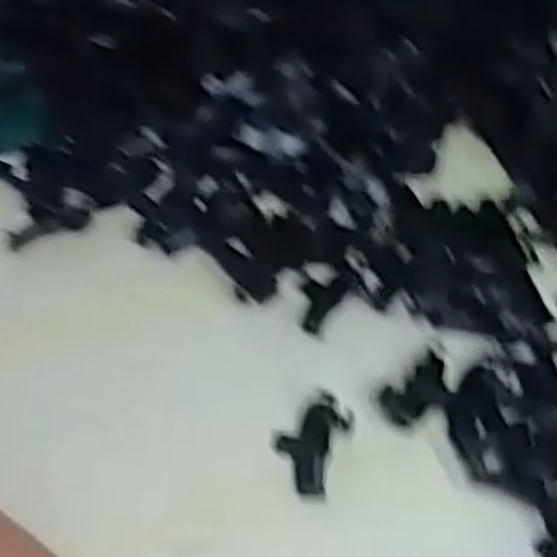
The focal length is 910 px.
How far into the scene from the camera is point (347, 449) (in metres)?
0.368

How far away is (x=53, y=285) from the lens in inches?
15.66

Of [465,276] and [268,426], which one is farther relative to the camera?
[465,276]

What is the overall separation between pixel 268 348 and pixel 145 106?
0.147m

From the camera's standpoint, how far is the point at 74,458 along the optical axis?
35.3 centimetres

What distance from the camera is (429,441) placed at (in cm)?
37.8

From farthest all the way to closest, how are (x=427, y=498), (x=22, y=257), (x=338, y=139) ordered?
(x=338, y=139) > (x=22, y=257) > (x=427, y=498)

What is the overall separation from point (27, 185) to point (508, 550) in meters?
0.261

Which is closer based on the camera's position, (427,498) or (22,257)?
(427,498)

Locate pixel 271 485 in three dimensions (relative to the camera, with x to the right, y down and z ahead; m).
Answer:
(-0.003, 0.081, 0.360)

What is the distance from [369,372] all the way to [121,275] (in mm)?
117

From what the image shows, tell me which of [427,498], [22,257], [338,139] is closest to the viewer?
[427,498]

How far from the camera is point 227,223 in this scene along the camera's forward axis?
0.423m

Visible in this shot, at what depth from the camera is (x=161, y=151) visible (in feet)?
1.458

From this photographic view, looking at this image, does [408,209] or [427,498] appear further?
[408,209]

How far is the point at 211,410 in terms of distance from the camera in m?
0.375

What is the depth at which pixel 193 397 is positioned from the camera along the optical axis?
377 mm

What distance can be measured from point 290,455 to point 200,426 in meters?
0.038

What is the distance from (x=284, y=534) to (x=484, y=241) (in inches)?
6.77

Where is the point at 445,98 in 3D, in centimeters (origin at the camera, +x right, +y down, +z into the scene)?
(8.7, -9.4, 47.6)

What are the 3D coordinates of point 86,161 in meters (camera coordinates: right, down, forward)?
(-0.093, -0.057, 0.436)

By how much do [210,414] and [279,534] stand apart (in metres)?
0.056

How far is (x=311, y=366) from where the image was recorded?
15.39 inches
